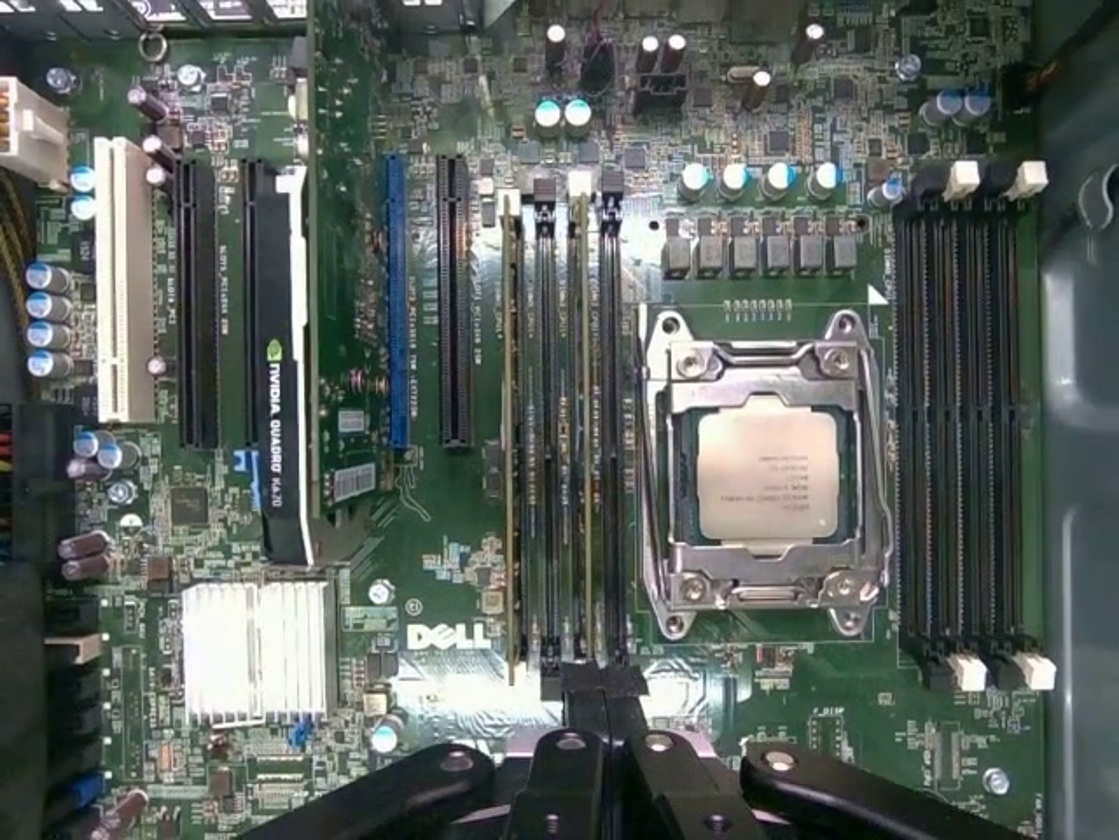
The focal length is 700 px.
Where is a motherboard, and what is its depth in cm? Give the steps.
Pixel: (537, 336)
Endpoints: (77, 420), (1038, 416)
Size in pixels = √((1038 - 77)² + (420 - 416)²) = 961 px
True size ≈ 30.4 cm
Distance = focal length · true size / size in pixels = 700 · 30.4 / 961 = 22.1 cm
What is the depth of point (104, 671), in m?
0.220
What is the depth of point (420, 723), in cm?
22.0
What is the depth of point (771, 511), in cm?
21.2
